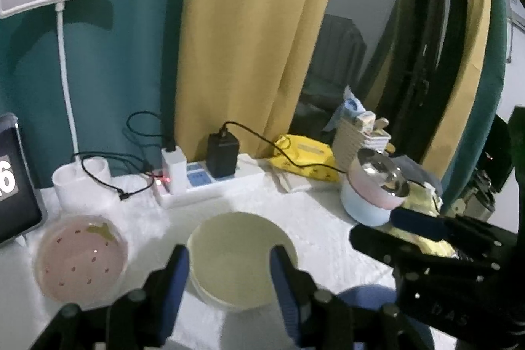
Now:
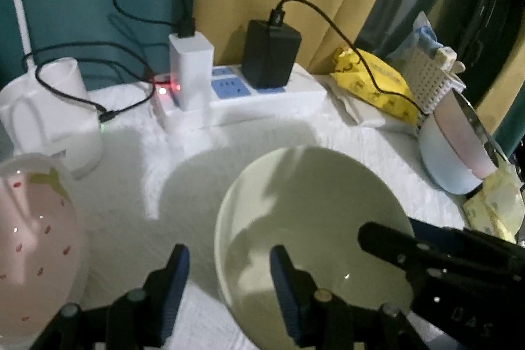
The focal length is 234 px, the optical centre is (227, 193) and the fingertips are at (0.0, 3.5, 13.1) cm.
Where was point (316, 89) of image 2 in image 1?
[257, 172]
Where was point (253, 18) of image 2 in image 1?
[210, 133]
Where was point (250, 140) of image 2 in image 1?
[213, 210]
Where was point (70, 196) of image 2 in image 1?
[117, 239]
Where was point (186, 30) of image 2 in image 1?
[171, 146]
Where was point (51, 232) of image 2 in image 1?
[97, 260]
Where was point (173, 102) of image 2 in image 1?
[165, 189]
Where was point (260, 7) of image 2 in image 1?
[215, 123]
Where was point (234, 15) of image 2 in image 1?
[199, 129]
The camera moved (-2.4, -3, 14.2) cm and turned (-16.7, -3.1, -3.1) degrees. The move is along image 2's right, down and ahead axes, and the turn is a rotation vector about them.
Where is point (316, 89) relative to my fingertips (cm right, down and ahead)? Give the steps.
Same point in image 1: (257, 172)
Lens distortion: too large to triangulate
Estimated depth: about 23.9 cm
Right of the camera: about 10.4 cm
Down from the camera: about -12.1 cm
From the fingertips = (right, down, depth) - fingertips = (10.4, -12.1, 23.9) - (0.0, 3.5, 13.1) = (10.4, -15.6, 10.8) cm
If I closed now, would that point be between the fingertips? no
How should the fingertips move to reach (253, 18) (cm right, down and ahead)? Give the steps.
Same point in image 1: (210, 133)
Lens distortion: too large to triangulate
Estimated depth: about 19.2 cm
Right of the camera: about 2.7 cm
Down from the camera: about -18.1 cm
From the fingertips = (right, down, depth) - fingertips = (2.7, -18.1, 19.2) - (0.0, 3.5, 13.1) = (2.7, -21.6, 6.1) cm
If I closed now, would that point be between the fingertips? no
